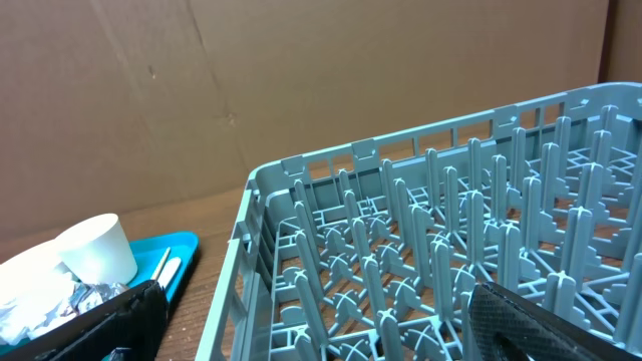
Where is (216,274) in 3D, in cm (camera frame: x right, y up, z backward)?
(-13.0, -12.2, -41.5)

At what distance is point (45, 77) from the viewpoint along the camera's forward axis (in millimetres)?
548

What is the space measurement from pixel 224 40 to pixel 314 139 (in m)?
0.227

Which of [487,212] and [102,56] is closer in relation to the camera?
[487,212]

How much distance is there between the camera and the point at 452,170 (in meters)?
0.335

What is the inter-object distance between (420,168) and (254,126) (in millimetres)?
314

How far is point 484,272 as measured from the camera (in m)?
0.300

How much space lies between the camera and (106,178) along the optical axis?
63.5cm

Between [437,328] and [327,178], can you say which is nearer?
[437,328]

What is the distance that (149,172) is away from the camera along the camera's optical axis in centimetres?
63.1

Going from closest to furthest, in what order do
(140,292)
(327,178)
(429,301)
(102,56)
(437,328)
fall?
(140,292), (437,328), (429,301), (327,178), (102,56)

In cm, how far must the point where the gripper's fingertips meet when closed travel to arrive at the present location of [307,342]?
17.3

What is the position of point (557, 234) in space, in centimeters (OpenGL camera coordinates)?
(23.0, -5.3, -31.0)

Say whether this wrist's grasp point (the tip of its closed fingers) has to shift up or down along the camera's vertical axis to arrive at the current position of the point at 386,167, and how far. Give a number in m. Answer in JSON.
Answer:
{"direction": "up", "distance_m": 0.049}

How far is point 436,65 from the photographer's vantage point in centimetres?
56.0

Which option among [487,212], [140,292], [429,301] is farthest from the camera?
[487,212]

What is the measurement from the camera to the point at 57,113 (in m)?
0.576

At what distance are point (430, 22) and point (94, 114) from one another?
1.981ft

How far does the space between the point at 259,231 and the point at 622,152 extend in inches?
16.98

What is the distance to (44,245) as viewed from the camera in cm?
48.3

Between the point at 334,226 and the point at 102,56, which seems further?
the point at 102,56

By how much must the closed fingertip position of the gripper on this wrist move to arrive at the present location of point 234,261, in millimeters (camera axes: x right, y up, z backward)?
(-67, -31, -164)

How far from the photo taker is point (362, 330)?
28.2 cm

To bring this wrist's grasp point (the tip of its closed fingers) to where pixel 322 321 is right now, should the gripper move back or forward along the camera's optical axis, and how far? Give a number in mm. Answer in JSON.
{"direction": "forward", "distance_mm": 164}

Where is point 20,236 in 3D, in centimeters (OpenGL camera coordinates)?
(-63.1, -12.1, -68.3)

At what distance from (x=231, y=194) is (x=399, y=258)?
39.4cm

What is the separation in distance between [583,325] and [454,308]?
82 millimetres
